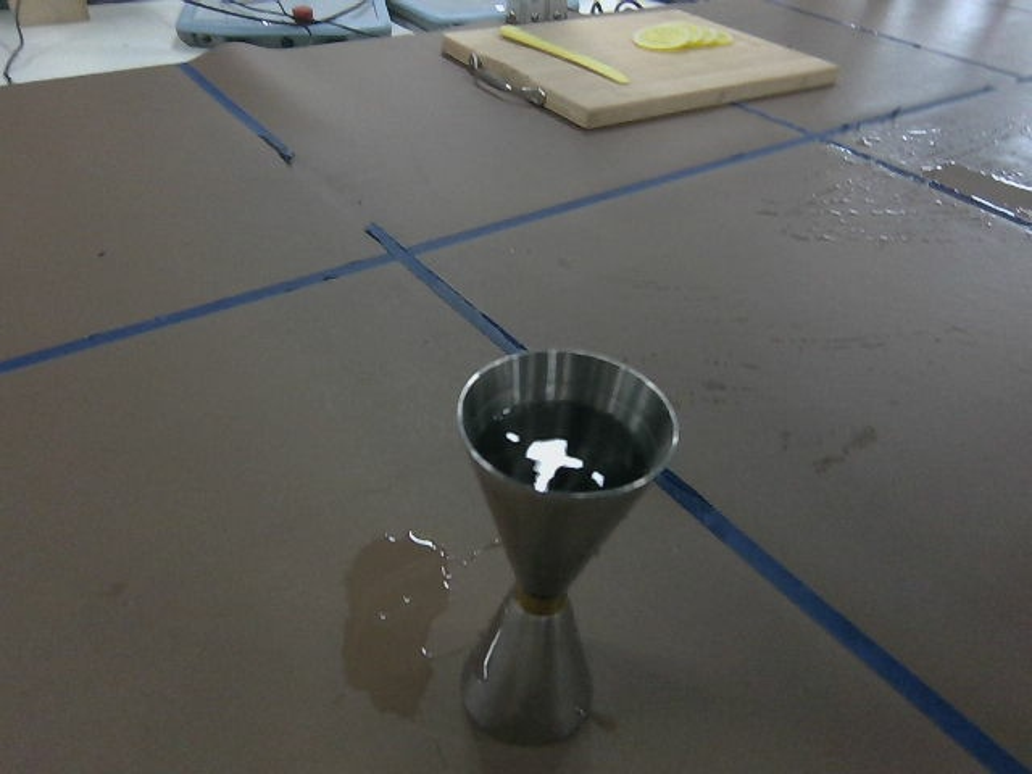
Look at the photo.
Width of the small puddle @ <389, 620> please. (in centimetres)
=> 2.9 cm.
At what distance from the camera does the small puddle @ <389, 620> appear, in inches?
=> 10.1 in.
